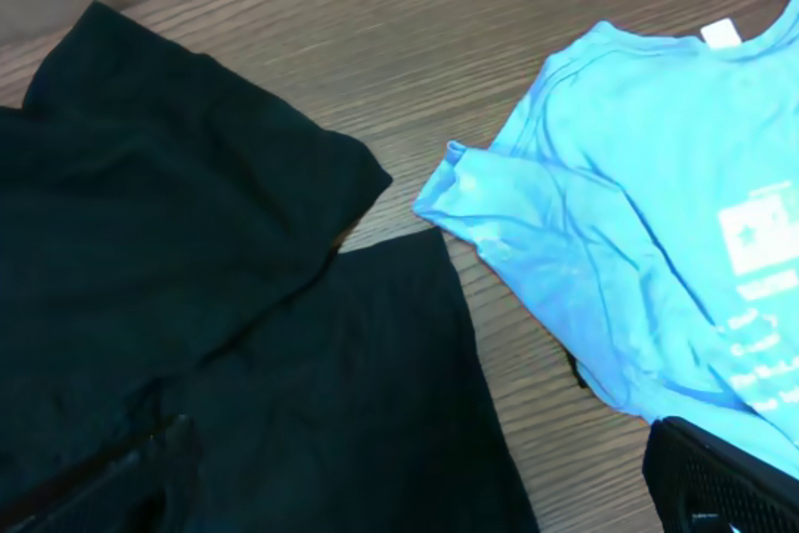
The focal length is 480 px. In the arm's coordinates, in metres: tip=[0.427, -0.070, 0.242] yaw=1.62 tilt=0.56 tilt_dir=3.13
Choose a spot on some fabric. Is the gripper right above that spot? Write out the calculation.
Fabric: pixel (673, 202)
Going straight down, the gripper lands at: (410, 360)
Gap right in the picture ~ 0.189 m
Gap up in the picture ~ 0.114 m
Picture right, in the arm's axes = (cos(yaw), sin(yaw)) = (cos(1.62), sin(1.62)) = (-0.049, 0.999)
Picture up, in the arm's axes = (-sin(yaw), cos(yaw)) = (-0.999, -0.049)
Move = gap right * picture right + gap up * picture up = 0.189 * (-0.049, 0.999) + 0.114 * (-0.999, -0.049) = (-0.123, 0.183) m
Goal = tip + move = (0.427, -0.070) + (-0.123, 0.183) = (0.304, 0.113) m
Length of the move = sqrt((-0.123)**2 + 0.183**2) = 0.220 m
Lined up (within 0.02 m)? 0.220 >= 0.02, so no
